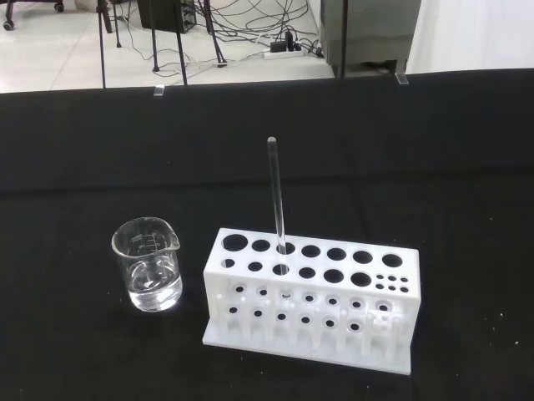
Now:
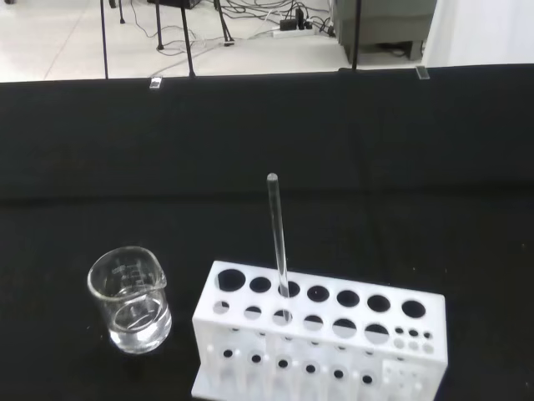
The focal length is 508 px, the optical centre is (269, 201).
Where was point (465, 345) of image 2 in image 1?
[439, 299]
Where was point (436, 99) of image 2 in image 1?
[414, 100]
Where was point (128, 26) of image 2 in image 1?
[124, 49]
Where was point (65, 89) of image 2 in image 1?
[76, 97]
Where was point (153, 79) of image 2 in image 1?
[157, 86]
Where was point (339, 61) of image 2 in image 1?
hidden
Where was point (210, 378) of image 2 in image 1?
[219, 326]
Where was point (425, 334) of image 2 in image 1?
[402, 279]
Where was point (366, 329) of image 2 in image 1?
[352, 276]
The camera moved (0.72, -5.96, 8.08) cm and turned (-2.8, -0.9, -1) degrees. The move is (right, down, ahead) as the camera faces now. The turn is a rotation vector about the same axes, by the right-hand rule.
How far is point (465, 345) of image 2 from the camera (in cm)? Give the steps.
In image 1: (439, 299)
Lens distortion: small
Without the rotation = (439, 299) rotated by (2.8, 0.9, 1) degrees = (445, 277)
Shift in y = 277 − 345 = -68 px
Pixels from centre = 277 − 201 = 76 px
Depth = (focal length × move down − pixels from centre × move ahead) ÷ shift = (508 × (-5.96) − 76 × 8.08) ÷ (-68) = (-3027.68 − 614.08) ÷ (-68) = -3641.76 ÷ (-68) = 53.6 cm
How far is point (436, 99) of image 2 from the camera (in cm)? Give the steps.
In image 1: (414, 100)
Lens distortion: small
Without the rotation = (414, 100) rotated by (2.8, 0.9, 1) degrees = (426, 76)
Shift in y = 76 − 99 = -23 px
Pixels from centre = 76 − 201 = -125 px
Depth = (focal length × move down − pixels from centre × move ahead) ÷ shift = (508 × (-5.96) − (-125) × 8.08) ÷ (-23) = (-3027.68 − (-1010)) ÷ (-23) = -2017.68 ÷ (-23) = 87.7 cm
